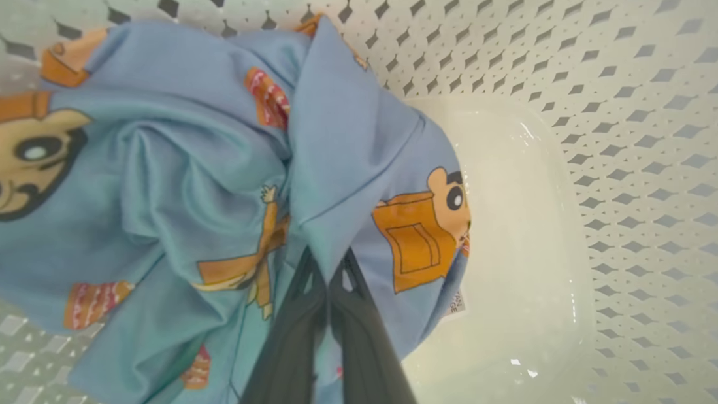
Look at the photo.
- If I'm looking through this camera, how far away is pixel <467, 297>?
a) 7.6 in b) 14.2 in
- a
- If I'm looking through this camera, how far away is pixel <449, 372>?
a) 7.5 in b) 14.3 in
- a
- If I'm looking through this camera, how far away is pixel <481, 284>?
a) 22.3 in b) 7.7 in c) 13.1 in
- b
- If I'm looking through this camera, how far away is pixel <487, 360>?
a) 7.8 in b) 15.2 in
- a
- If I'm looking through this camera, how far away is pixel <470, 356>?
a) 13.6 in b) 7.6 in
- b
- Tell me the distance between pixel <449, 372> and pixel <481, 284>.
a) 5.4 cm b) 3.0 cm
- a
